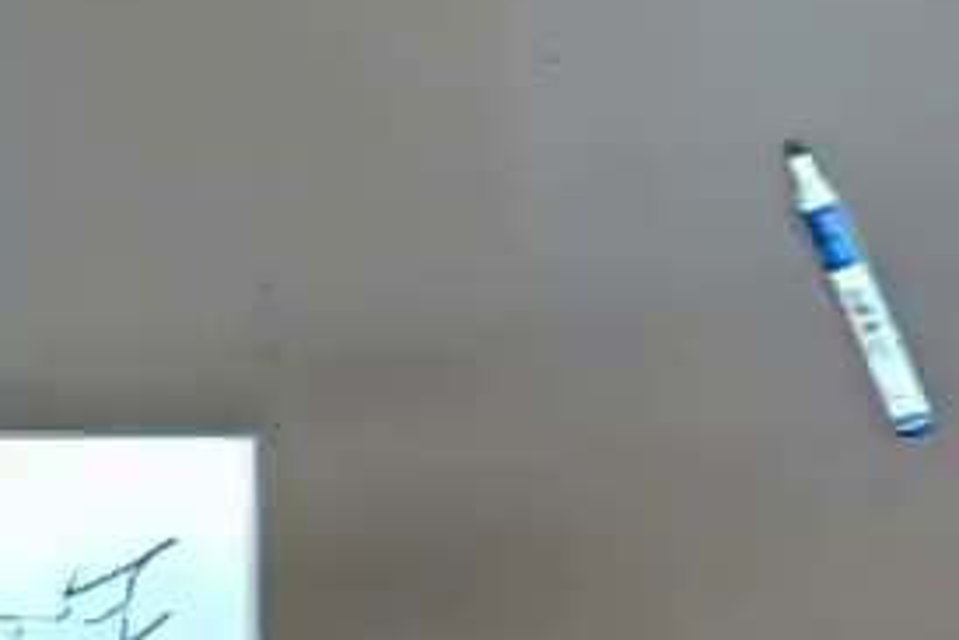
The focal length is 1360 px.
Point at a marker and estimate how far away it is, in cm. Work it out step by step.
Location: (820, 204)
Endpoints: (791, 140), (920, 435)
Apparent size = √((920 - 791)² + (435 - 140)²) = 322 px
Physical size ≈ 13.8 cm
Distance = focal length · physical size / apparent size = 1360 · 13.8 / 322 = 58.3 cm
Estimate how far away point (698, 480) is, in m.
0.591
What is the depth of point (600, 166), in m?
0.577
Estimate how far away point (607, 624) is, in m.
0.596
